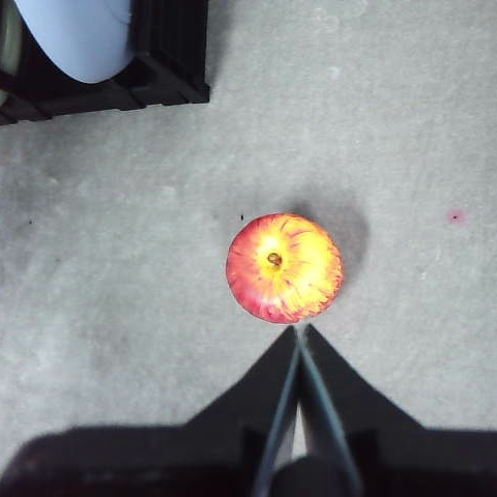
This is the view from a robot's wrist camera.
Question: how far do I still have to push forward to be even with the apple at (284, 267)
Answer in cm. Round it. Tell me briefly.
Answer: 15 centimeters along the approach axis.

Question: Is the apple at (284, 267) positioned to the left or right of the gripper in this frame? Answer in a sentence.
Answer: For the apple at (284, 267), it's left.

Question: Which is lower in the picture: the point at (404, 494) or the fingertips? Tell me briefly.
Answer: In the picture, the point at (404, 494) appears lower than the fingertips.

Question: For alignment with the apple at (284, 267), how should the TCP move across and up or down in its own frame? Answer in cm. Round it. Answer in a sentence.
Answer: The gripper should go 1 centimeter left and 5 centimeters down.

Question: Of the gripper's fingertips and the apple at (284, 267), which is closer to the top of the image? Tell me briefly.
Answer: The apple at (284, 267) is nearer the top of the image than the gripper's fingertips.

